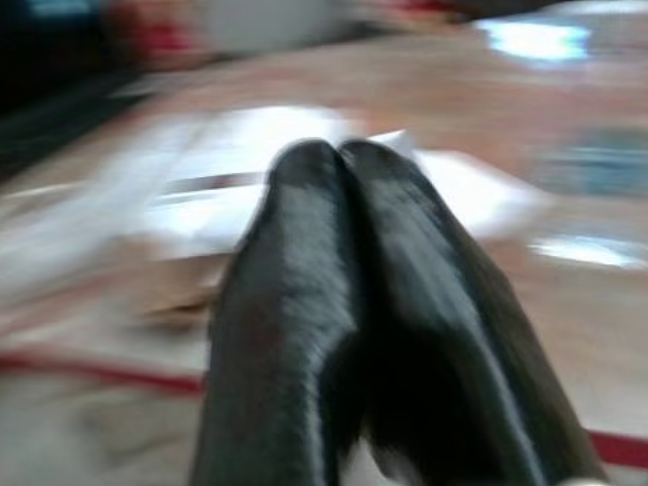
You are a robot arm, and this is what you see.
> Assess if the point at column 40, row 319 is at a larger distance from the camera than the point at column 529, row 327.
yes
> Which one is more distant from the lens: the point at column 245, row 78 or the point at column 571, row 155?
the point at column 245, row 78
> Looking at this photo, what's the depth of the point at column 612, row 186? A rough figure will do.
~385 millimeters
